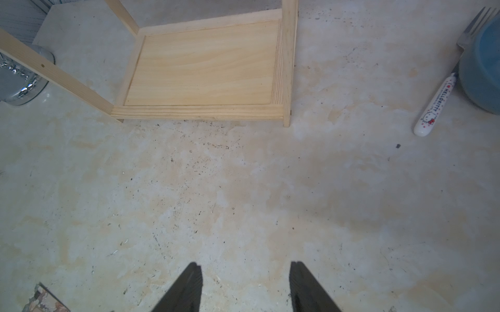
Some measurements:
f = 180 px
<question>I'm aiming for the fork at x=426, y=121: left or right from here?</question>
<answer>right</answer>
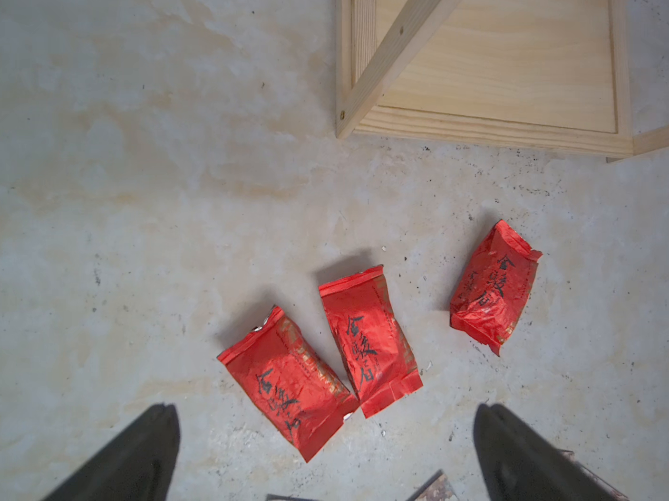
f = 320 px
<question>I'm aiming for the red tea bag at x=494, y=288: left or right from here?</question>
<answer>right</answer>
